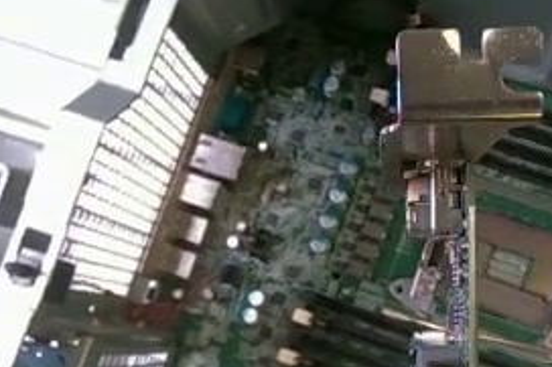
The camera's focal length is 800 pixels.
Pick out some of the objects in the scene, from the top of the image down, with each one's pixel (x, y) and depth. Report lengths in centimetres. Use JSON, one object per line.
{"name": "black RAM slot", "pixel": [337, 309], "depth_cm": 39.7}
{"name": "black RAM slot", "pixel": [378, 337], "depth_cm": 39.6}

